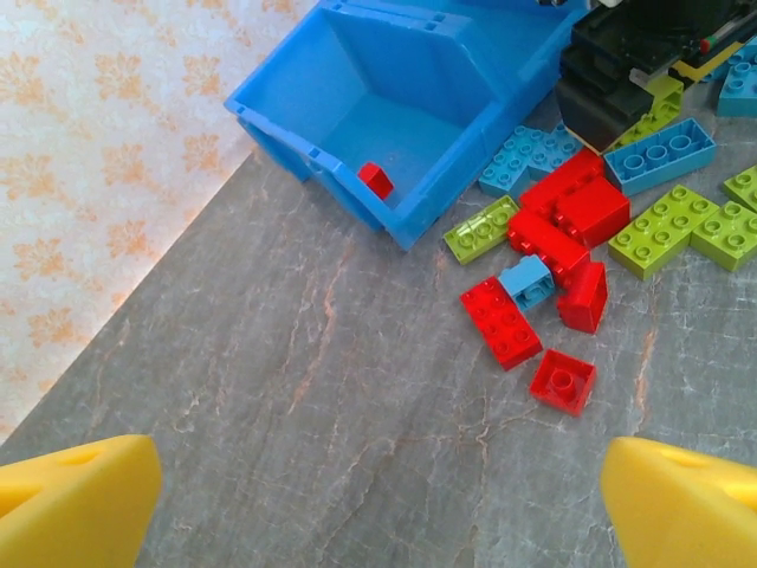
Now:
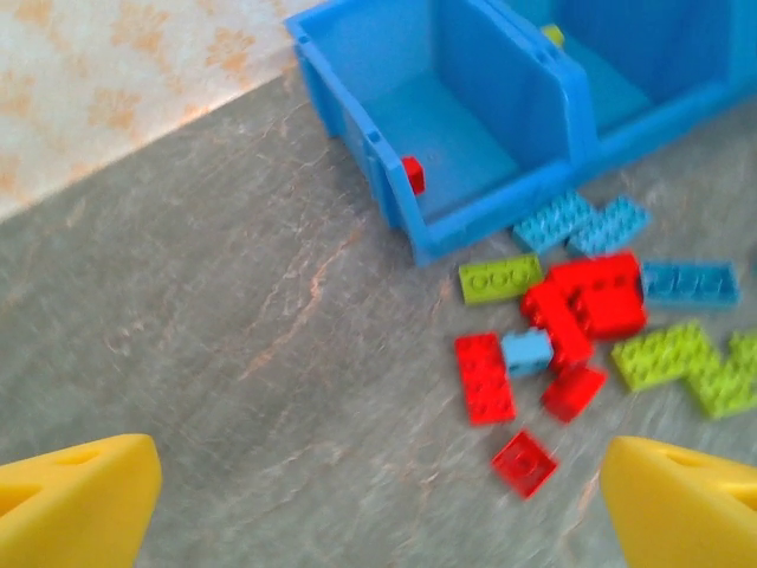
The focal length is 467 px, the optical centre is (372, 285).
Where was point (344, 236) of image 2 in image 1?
[339, 255]
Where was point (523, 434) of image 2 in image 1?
[549, 353]
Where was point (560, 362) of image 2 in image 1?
[560, 274]
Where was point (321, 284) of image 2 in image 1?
[332, 304]
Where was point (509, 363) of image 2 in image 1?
[514, 296]
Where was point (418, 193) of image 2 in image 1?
[387, 191]
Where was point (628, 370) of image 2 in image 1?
[631, 255]
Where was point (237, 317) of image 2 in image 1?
[272, 361]
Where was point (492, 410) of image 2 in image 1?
[513, 344]
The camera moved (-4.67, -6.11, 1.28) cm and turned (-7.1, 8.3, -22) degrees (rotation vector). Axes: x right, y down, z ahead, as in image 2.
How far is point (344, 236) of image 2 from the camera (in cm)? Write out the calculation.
Match in image 1: (339, 255)
Lens distortion: small
Corrected for the turn = (339, 255) rotated by (7.1, -8.3, 22) degrees = (296, 173)
Disparity in y = 173 − 236 = -63 px
Pixels from centre = 173 − 285 = -112 px
Depth = (focal length × move down − pixels from centre × move ahead) ÷ disparity = (467 × (-6.11) − (-112) × 1.28) ÷ (-63) = (-2853.37 − (-143.36)) ÷ (-63) = -2710.01 ÷ (-63) = 43.0 cm
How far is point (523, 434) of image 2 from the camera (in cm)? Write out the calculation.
Match in image 1: (549, 353)
Lens distortion: small
Corrected for the turn = (549, 353) rotated by (7.1, -8.3, 22) degrees = (449, 340)
Disparity in y = 340 − 434 = -94 px
Pixels from centre = 340 − 285 = 55 px
Depth = (focal length × move down − pixels from centre × move ahead) ÷ disparity = (467 × (-6.11) − 55 × 1.28) ÷ (-94) = (-2853.37 − 70.4) ÷ (-94) = -2923.77 ÷ (-94) = 31.1 cm
